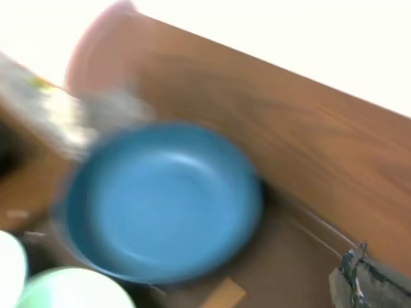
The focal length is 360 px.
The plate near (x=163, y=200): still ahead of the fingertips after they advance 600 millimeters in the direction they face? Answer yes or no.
No
